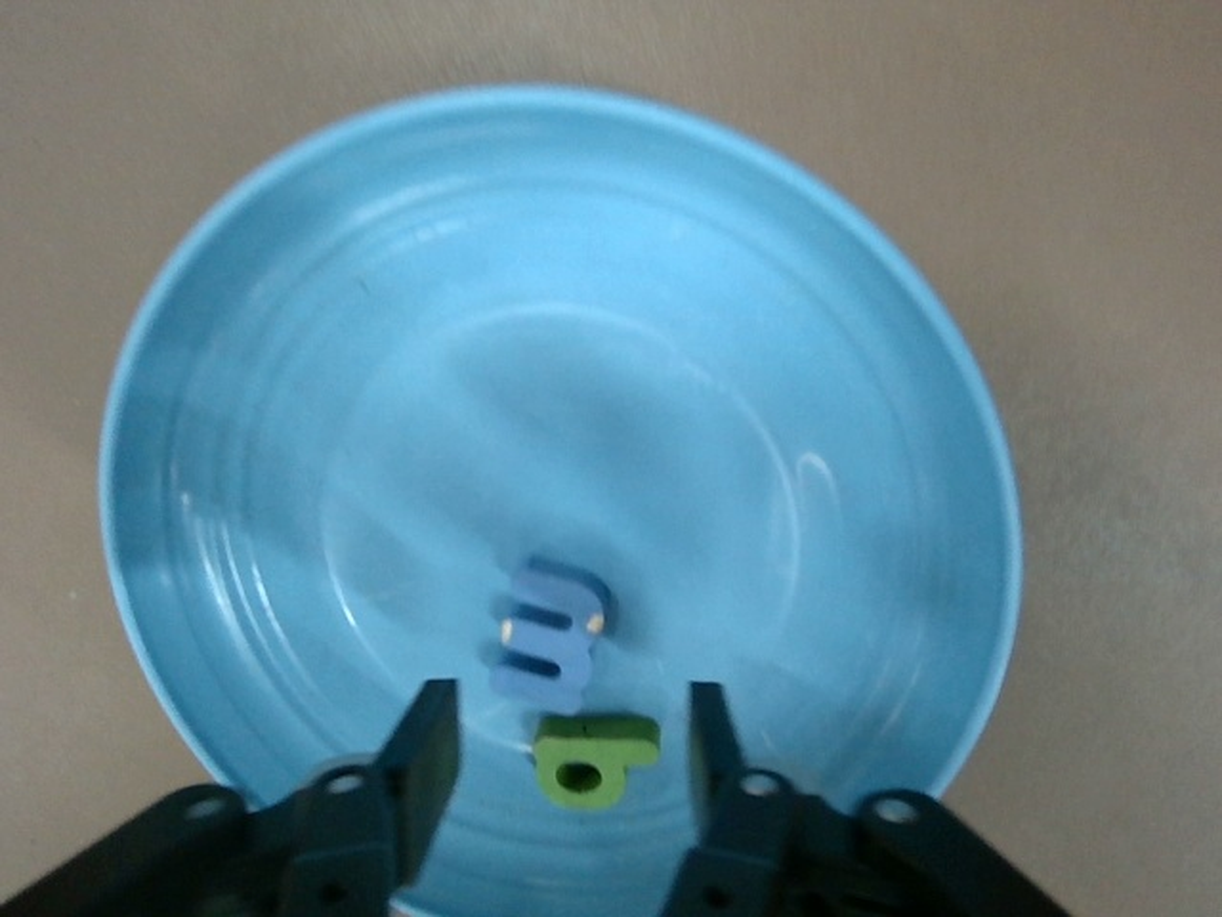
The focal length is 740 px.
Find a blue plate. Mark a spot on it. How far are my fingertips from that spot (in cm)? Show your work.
Where the fingertips would meet: at (570, 746), depth ≈ 16.4 cm
Blue plate: at (489, 329), depth ≈ 16.3 cm
Ahead = object depth − fingertip depth = 16.3 − 16.4 = -0.1 cm
Right of the fingertips ≈ -1.8 cm
Down from the fingertips ≈ -9.2 cm
Total distance = √(ahead² + right² + down²) = √((-0.1)² + (-1.8)² + (-9.2)²) = 9.4 cm
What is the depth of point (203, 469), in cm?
17.2
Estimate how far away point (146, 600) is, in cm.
17.3
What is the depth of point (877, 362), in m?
0.148
